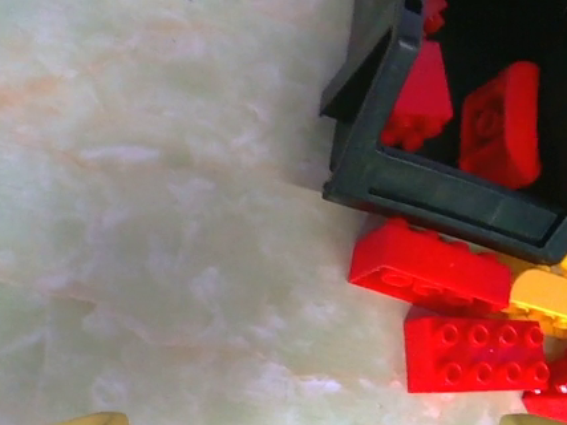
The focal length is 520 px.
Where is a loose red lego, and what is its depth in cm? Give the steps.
Position in the image: (473, 351)
Opposite edges: (476, 318), (476, 391)
Size in the image = 391 - 318 = 73 px
True size ≈ 3.1 cm
Depth = focal length · true size / size in the image = 520 · 3.1 / 73 = 22.1 cm
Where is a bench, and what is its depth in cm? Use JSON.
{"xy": [122, 191], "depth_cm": 20.6}
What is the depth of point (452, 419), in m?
0.236
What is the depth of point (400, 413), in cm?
22.6
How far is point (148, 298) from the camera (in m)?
0.199
